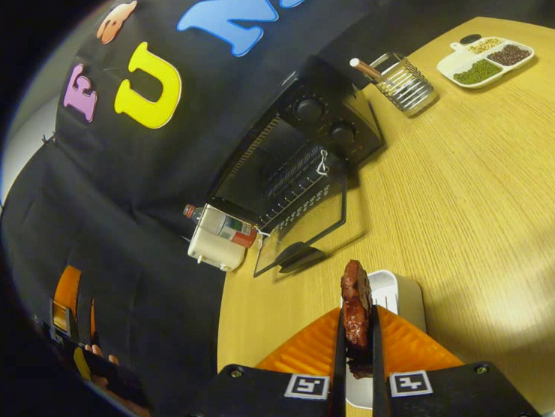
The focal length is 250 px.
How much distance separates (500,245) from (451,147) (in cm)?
15.5

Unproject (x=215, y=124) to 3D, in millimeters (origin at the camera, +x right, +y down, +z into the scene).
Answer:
(-225, -308, 750)

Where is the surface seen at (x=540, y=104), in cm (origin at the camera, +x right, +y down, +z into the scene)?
(26.1, -13.5, 11.2)

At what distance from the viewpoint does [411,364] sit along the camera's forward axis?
63 mm

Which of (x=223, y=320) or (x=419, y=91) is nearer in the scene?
(x=419, y=91)

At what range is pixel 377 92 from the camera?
463mm

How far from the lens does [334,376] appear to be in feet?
0.214

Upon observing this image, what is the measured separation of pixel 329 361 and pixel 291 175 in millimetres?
488

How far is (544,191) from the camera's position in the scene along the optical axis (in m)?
0.102

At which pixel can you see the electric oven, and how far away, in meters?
(303, 152), 0.502 meters

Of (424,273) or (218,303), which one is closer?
(424,273)

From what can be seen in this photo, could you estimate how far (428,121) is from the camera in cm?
27.7

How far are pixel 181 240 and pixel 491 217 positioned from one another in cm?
121.7

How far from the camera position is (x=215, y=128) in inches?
30.06

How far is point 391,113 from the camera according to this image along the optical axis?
373 millimetres

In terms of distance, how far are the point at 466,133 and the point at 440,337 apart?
0.259m

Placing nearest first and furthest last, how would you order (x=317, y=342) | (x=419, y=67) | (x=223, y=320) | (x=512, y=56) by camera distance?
(x=317, y=342)
(x=512, y=56)
(x=419, y=67)
(x=223, y=320)

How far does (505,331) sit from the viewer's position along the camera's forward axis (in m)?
0.092
